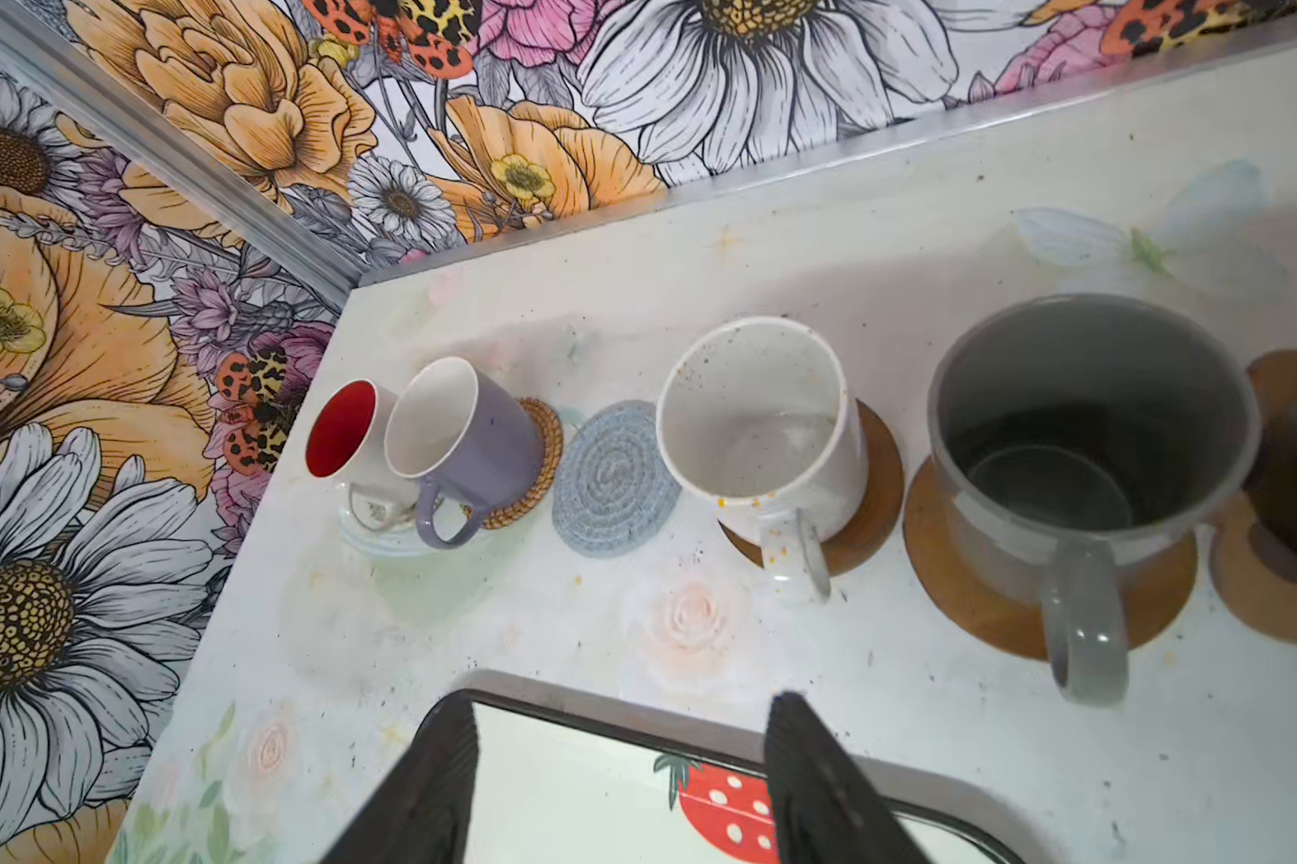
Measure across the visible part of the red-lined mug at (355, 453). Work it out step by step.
True size ≈ 12.7 cm
Edges: (340, 387), (374, 533)
Size in the image = √((374 − 340)² + (533 − 387)²) = 150 px
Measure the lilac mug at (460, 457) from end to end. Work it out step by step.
True size ≈ 11.0 cm
Edges: (406, 389), (500, 508)
Size in the image = √((500 − 406)² + (508 − 389)²) = 152 px
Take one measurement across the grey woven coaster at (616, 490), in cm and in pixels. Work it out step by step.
True size ≈ 10.2 cm
Edges: (589, 420), (630, 550)
Size in the image = √((630 − 589)² + (550 − 420)²) = 136 px
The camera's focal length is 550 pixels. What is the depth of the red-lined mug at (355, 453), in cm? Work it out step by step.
Distance = focal length × true size ÷ size in the image = 550 × 12.7 ÷ 150 = 46.6 cm
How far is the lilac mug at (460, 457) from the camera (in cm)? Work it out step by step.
Distance = focal length × true size ÷ size in the image = 550 × 11.0 ÷ 152 = 39.8 cm
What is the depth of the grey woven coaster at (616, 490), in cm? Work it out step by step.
Distance = focal length × true size ÷ size in the image = 550 × 10.2 ÷ 136 = 41.2 cm
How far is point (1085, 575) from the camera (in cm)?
16.5
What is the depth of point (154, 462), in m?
0.60
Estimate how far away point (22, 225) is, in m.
0.52
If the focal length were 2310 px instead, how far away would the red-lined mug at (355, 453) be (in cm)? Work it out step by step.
Distance = focal length × true size ÷ size in the image = 2310 × 12.7 ÷ 150 = 195.6 cm
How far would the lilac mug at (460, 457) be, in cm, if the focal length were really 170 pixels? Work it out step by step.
Distance = focal length × true size ÷ size in the image = 170 × 11.0 ÷ 152 = 12.3 cm
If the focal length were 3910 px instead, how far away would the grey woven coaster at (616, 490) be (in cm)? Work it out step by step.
Distance = focal length × true size ÷ size in the image = 3910 × 10.2 ÷ 136 = 293.2 cm
